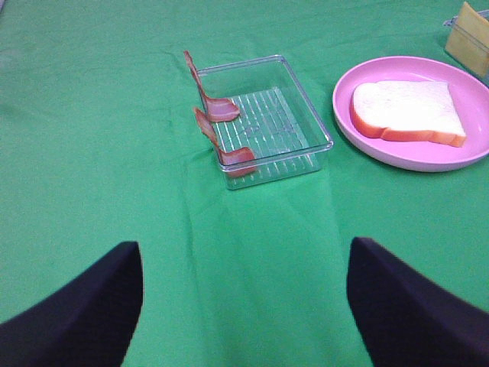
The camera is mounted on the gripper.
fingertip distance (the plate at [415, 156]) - 40.5 cm
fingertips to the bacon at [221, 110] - 43.4 cm
